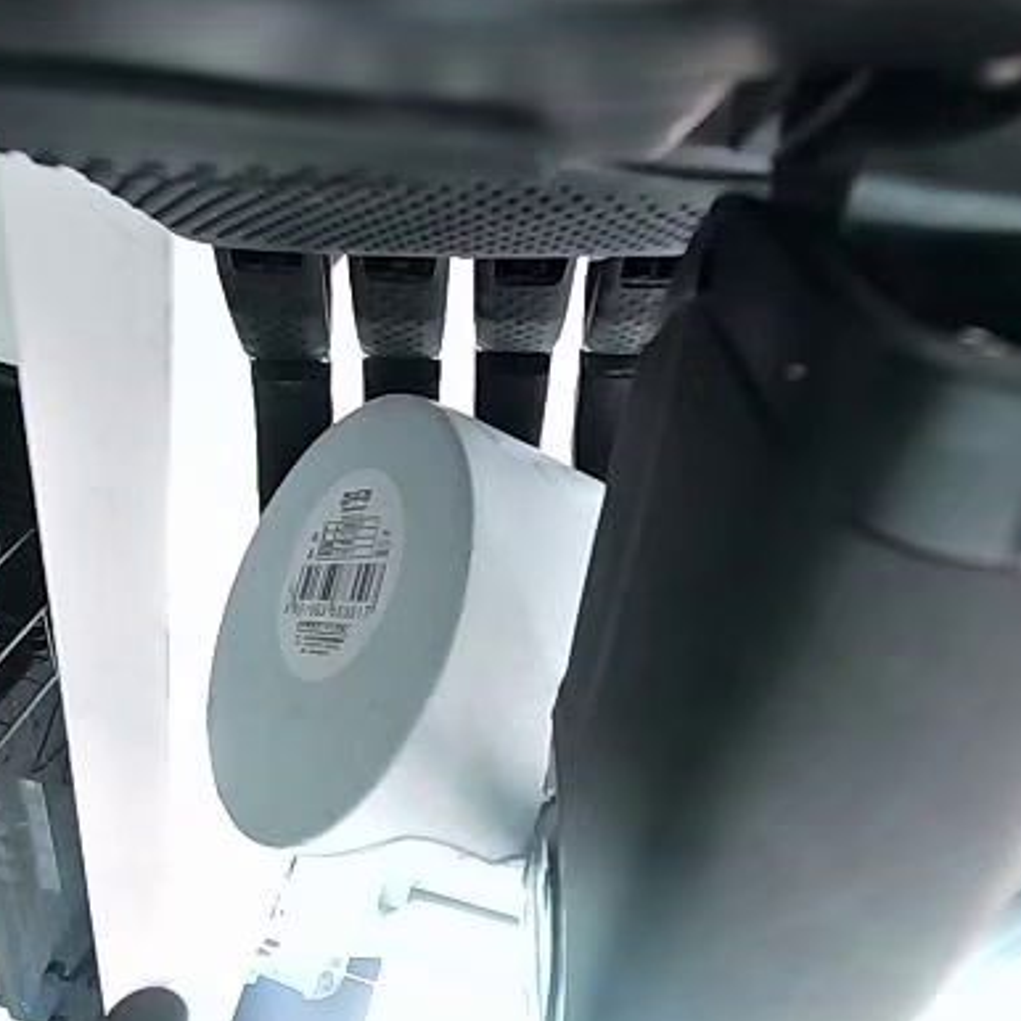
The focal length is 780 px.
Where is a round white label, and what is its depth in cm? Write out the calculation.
Position in the image: (350, 551)
Endpoints: (307, 677), (376, 471)
Size in the image = √((376 − 307)² + (677 − 471)²) = 217 px
True size ≈ 3.0 cm
Distance = focal length × true size ÷ size in the image = 780 × 3.0 ÷ 217 = 10.8 cm
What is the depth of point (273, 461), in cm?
14.8
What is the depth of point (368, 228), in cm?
8.9
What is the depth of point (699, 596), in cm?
5.1
